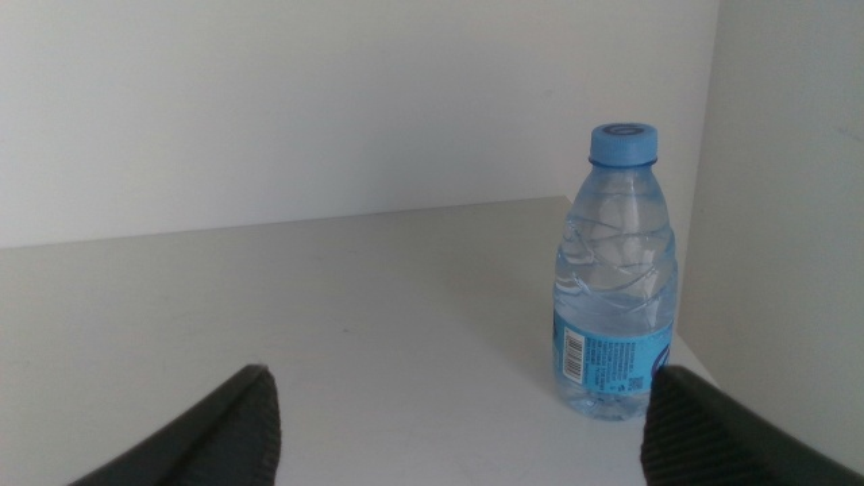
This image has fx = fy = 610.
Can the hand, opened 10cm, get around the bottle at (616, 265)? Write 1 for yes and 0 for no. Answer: 1
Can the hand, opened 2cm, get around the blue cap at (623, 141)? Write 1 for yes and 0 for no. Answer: 0
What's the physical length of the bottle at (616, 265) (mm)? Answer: 164mm
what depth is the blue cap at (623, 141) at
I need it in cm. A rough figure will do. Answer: 30cm
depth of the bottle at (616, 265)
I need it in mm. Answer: 315mm
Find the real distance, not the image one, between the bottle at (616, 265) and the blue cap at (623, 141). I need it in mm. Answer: 63mm
